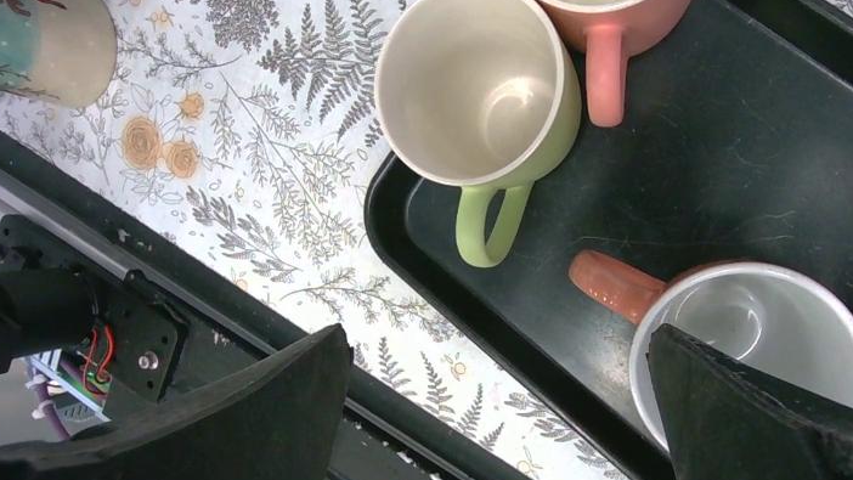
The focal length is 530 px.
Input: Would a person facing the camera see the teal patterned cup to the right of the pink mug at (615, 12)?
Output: Yes
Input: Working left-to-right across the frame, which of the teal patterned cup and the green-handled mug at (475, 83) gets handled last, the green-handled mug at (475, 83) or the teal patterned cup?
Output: The green-handled mug
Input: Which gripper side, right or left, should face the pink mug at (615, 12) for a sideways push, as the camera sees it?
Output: Right
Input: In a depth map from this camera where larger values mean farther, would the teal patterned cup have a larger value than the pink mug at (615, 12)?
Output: Yes
